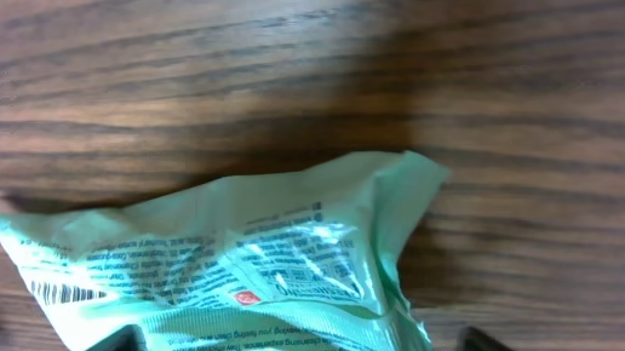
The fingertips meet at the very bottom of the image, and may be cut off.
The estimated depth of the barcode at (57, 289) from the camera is 11.6 centimetres.
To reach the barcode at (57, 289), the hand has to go left.
